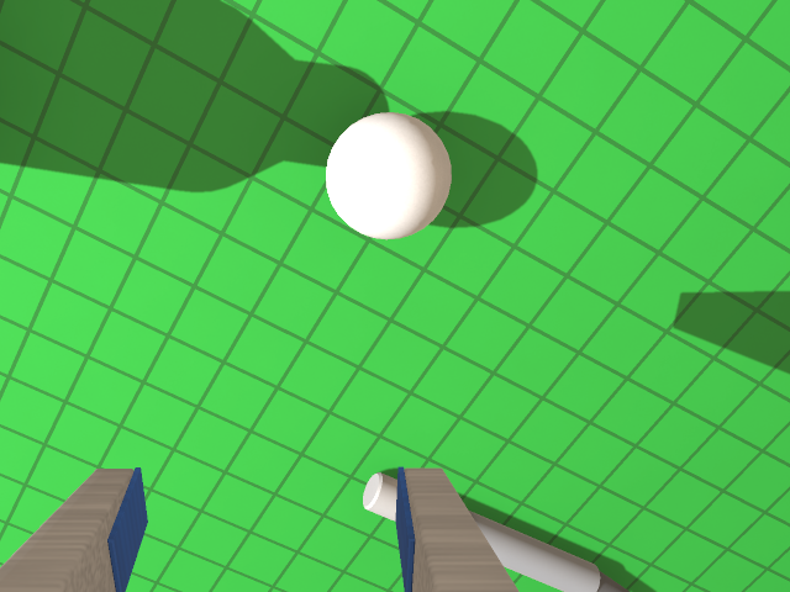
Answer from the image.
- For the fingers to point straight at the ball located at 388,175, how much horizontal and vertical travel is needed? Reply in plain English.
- You'd go 1.1 inches to the right and 1.2 inches up.
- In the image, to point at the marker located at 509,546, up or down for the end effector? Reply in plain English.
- That's a move down.
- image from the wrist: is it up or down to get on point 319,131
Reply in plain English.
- I'd say up.
